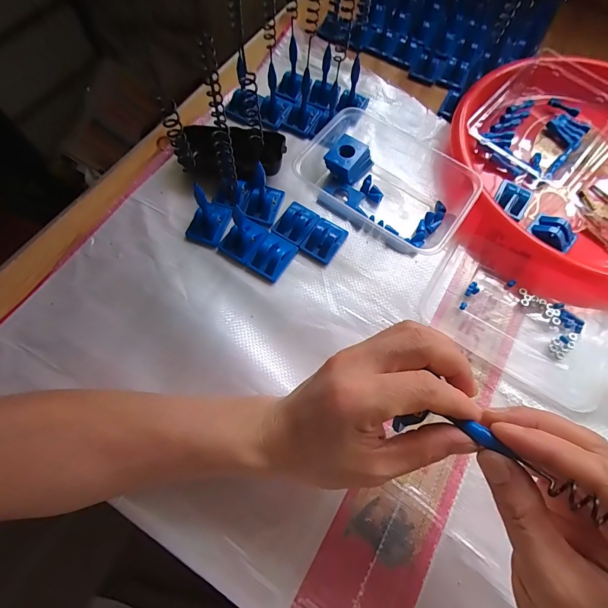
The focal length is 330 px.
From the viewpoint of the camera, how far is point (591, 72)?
37.4 centimetres

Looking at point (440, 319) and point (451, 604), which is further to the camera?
point (440, 319)

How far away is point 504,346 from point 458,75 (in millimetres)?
353

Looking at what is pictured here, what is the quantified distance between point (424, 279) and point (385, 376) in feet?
0.597

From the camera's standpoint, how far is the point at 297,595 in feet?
0.752

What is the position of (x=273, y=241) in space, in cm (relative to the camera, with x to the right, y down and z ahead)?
(-3.1, -6.3, 32.5)

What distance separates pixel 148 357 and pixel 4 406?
9.3 cm

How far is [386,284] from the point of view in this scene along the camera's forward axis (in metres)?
0.321

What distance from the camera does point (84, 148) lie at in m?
0.968

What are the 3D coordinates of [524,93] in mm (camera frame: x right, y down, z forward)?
(283, -271, 419)

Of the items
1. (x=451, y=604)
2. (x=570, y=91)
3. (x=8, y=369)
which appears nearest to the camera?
(x=451, y=604)

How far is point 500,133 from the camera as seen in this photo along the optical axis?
384 millimetres

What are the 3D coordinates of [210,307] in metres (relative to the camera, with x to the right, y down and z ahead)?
(-0.087, 0.003, 0.302)

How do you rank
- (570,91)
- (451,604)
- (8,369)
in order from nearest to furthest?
(451,604)
(8,369)
(570,91)

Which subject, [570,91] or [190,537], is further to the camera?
[570,91]

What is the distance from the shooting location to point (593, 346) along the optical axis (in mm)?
298

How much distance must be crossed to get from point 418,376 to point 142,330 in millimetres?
234

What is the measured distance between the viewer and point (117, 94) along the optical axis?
1.076 metres

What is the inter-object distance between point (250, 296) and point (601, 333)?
12.88 inches

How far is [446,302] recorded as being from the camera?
316 mm

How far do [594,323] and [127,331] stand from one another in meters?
0.425

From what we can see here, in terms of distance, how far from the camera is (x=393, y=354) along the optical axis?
0.181 m

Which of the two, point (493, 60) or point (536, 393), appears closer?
point (536, 393)
